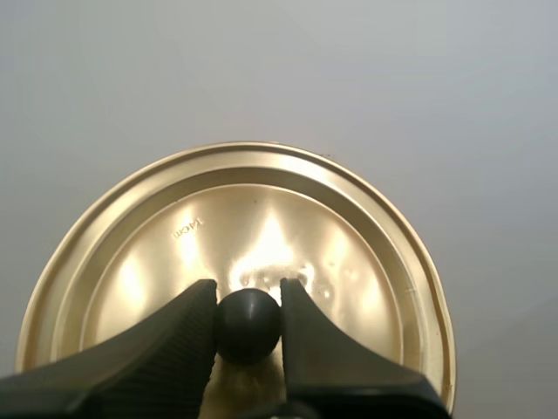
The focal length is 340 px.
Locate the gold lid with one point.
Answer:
[349,253]

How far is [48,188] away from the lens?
1.095 ft

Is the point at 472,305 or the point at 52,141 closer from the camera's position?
the point at 52,141

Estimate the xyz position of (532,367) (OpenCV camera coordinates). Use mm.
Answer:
(323, 208, 440)

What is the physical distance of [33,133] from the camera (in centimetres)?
32.6

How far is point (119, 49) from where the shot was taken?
1.065 feet

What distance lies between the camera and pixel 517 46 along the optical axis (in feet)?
1.103

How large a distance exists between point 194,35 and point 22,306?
33.2 centimetres

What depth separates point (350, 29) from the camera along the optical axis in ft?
1.090

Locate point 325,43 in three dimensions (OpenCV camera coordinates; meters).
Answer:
(0.040, -0.164, 0.334)

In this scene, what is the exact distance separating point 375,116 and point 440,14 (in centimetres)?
11.5

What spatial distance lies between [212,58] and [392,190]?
22.8 centimetres

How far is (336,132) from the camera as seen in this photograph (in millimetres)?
347

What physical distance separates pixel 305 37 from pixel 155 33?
146mm

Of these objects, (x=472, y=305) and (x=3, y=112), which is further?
(x=472, y=305)

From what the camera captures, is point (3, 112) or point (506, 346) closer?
point (3, 112)

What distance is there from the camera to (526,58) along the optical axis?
13.33 inches

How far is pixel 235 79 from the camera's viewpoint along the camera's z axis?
339 millimetres
